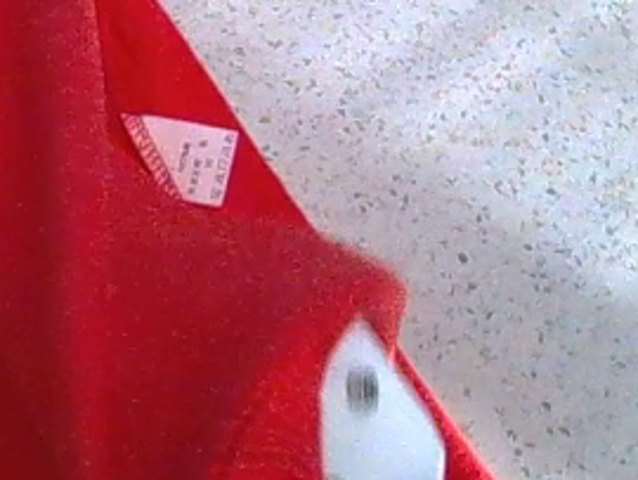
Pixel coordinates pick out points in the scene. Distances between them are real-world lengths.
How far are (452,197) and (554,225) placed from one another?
0.137ft

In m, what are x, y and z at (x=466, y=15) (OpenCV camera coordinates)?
(0.057, -0.090, 0.383)

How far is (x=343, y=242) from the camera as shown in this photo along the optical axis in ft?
1.069

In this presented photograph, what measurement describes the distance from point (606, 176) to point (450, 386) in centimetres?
11.5

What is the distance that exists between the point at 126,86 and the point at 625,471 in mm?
215

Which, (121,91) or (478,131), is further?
(478,131)

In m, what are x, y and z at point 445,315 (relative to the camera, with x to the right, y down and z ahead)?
(0.042, 0.026, 0.332)

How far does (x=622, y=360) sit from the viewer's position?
353mm

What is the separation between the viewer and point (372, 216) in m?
0.334

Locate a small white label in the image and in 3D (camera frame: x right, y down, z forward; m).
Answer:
(180,159), at (-0.045, -0.026, 0.297)

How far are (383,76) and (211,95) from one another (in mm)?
76

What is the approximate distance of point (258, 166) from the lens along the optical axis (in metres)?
0.311

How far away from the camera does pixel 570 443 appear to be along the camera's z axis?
1.094 feet

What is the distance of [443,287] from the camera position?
335 millimetres

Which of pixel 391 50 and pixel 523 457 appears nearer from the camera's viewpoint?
pixel 523 457

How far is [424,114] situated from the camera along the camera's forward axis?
0.358 meters

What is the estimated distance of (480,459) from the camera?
31.8 cm
